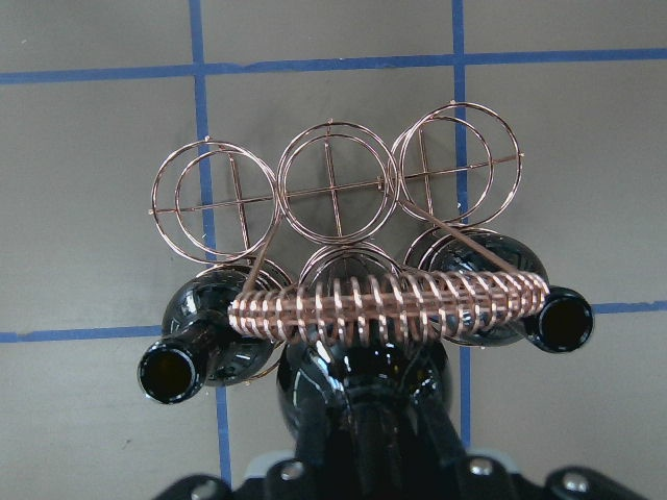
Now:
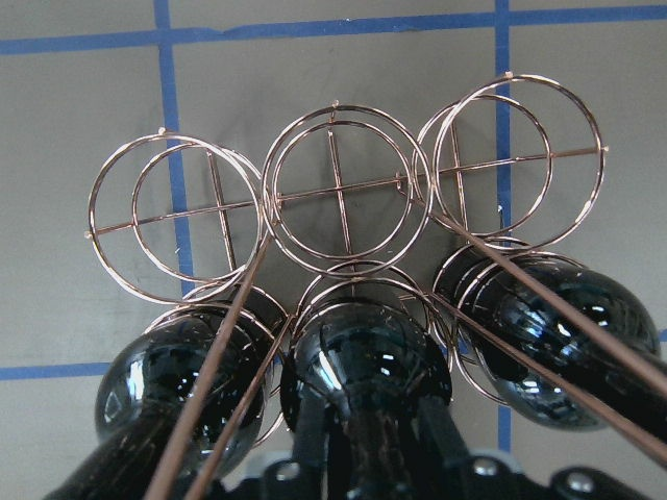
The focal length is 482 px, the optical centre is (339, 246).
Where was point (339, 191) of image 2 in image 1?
[332, 189]
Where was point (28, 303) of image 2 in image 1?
[82, 277]
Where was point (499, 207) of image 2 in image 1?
[458, 204]
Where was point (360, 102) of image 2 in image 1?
[348, 120]
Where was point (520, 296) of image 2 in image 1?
[456, 253]
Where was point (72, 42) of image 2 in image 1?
[127, 72]
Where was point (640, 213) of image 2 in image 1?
[569, 210]
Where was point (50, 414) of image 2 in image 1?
[95, 369]
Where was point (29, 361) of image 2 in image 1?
[80, 325]
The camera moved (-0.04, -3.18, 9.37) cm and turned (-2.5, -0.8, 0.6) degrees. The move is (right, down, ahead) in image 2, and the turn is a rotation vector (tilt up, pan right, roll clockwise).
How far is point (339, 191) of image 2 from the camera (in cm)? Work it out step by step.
Same point in image 1: (332, 189)
Lens distortion: small
Without the rotation = (332, 189) rotated by (2.5, 0.8, -0.6) degrees = (338, 168)
Disparity in y = 168 - 191 = -23 px
Pixels from centre = 168 - 246 = -78 px
Depth = (focal length * move down - pixels from centre * move ahead) / disparity = (482 * (-3.18) - (-78) * 9.37) / (-23) = (-1532.76 - (-730.86)) / (-23) = -801.9 / (-23) = 34.9 cm
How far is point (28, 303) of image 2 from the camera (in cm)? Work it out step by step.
Same point in image 1: (82, 277)
Lens distortion: small
Without the rotation = (82, 277) rotated by (2.5, 0.8, -0.6) degrees = (91, 258)
Disparity in x = 91 - 28 = 63 px
Pixels from centre = 91 - 339 = -248 px
Depth = (focal length * move right - pixels from centre * move ahead) / disparity = (482 * (-0.04) - (-248) * 9.37) / 63 = (-19.28 - (-2323.76)) / 63 = 2304.48 / 63 = 36.6 cm
